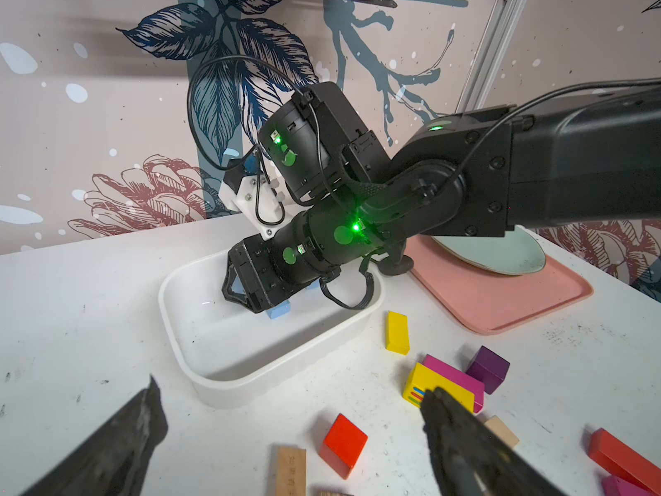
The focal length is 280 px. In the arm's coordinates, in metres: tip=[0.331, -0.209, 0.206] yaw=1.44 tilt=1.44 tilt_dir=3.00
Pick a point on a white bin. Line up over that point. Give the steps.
White bin: at (230, 390)
Going straight down, the gripper lands: below the image
Gap right in the image ≈ -0.039 m
Gap up in the image ≈ 0.079 m
Image right, in the arm's axes = (cos(yaw), sin(yaw)) = (cos(1.44), sin(1.44)) = (0.130, 0.991)
Image up, in the arm's axes = (-sin(yaw), cos(yaw)) = (-0.991, 0.130)
Move = gap right × image right + gap up × image up = -0.039 × (0.130, 0.991) + 0.079 × (-0.991, 0.130) = (-0.083, -0.028) m
Target = tip + move = (0.331, -0.209) + (-0.083, -0.028) = (0.248, -0.237) m
Distance to move = √((-0.083)² + (-0.028)²) = 0.088 m
Lined up to begin with (within 0.02 m)? 0.088 ≥ 0.02, so no
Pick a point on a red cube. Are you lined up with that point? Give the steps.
Red cube: at (343, 443)
Going straight down, the gripper lands: below the image
Gap right in the image ≈ 0.059 m
Gap up in the image ≈ 0.054 m
Image right, in the arm's axes = (cos(yaw), sin(yaw)) = (cos(1.44), sin(1.44)) = (0.130, 0.991)
Image up, in the arm's axes = (-sin(yaw), cos(yaw)) = (-0.991, 0.130)
Move = gap right × image right + gap up × image up = 0.059 × (0.130, 0.991) + 0.054 × (-0.991, 0.130) = (-0.046, 0.065) m
Target = tip + move = (0.331, -0.209) + (-0.046, 0.065) = (0.285, -0.144) m
Distance to move = √((-0.046)² + 0.065²) = 0.080 m
Lined up (within 0.02 m)? 0.080 ≥ 0.02, so no
